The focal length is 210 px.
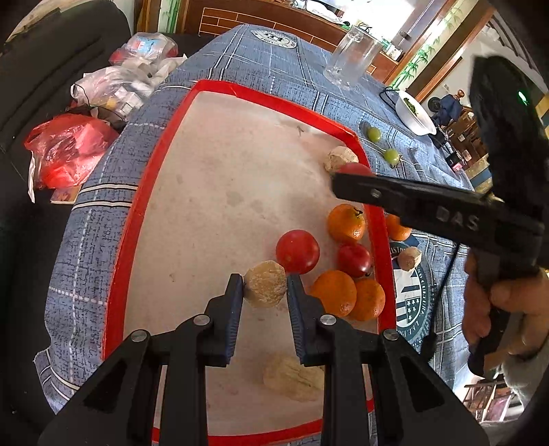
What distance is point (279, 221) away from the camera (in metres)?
0.17

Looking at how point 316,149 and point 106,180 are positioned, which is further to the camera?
point 316,149

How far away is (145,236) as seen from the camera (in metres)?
0.13

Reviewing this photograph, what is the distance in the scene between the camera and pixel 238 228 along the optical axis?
15.9 centimetres

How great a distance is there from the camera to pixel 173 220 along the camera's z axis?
0.14m

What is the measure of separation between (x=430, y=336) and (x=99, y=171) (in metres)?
0.41

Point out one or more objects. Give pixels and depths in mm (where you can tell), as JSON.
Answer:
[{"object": "red-rimmed tray", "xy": [154, 165], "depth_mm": 131}, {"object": "smaller red fruit", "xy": [354, 260], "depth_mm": 158}, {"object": "dark sofa", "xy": [51, 69]}, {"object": "red tomato", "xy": [297, 251], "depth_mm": 140}, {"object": "blue checked cloth", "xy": [268, 69], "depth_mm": 297}, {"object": "red bag", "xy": [69, 151]}]

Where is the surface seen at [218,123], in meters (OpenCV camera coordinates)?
(-0.045, -0.102, 0.192)

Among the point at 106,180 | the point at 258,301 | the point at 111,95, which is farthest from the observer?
the point at 111,95

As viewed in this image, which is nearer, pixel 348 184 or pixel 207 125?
pixel 348 184

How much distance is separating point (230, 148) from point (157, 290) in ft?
0.45

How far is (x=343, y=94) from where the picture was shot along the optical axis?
35.2cm

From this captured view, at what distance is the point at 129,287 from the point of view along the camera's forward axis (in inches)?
4.45

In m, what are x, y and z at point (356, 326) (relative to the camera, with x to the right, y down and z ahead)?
(0.079, 0.087, 0.155)

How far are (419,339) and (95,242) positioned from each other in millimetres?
343

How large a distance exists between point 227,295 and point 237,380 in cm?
7.1

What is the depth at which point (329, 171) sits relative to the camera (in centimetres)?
21.7

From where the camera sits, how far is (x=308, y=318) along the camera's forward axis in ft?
0.27
